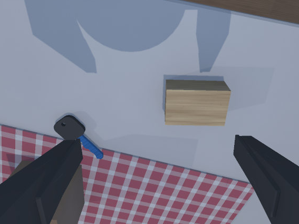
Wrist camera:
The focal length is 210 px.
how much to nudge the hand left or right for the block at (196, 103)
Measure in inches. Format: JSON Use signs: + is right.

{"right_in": 1.2}

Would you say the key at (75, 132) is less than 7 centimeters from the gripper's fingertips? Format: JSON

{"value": false}

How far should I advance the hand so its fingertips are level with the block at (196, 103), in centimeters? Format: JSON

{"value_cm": 5.9}

